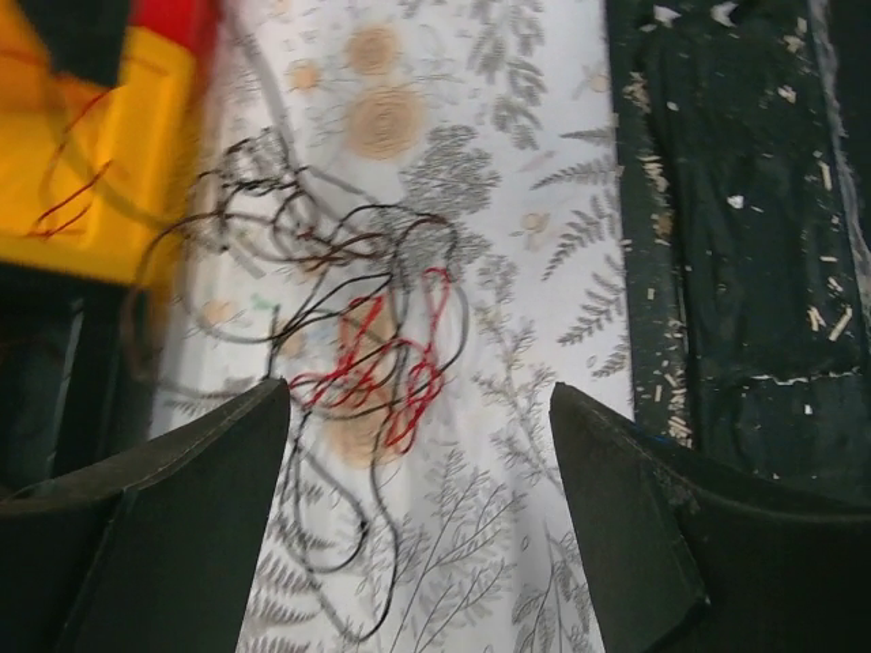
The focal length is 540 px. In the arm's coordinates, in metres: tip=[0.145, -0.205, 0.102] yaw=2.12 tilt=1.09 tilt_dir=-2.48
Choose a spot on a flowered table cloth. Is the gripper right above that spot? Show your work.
Flowered table cloth: pixel (457, 109)
Where the gripper would land: (463, 411)
Offset right in the picture ≈ -0.001 m
Offset up in the picture ≈ 0.145 m
Picture right, in the arm's axes = (cos(yaw), sin(yaw)) = (cos(2.12), sin(2.12)) = (-0.522, 0.853)
Picture up, in the arm's axes = (-sin(yaw), cos(yaw)) = (-0.853, -0.522)
Move = offset right × picture right + offset up × picture up = -0.001 × (-0.522, 0.853) + 0.145 × (-0.853, -0.522) = (-0.123, -0.077) m
Goal = tip + move = (0.145, -0.205) + (-0.123, -0.077) = (0.022, -0.282) m
Distance to move = √((-0.123)² + (-0.077)²) = 0.145 m
Lined up (within 0.02 m)? 0.145 ≥ 0.02, so no
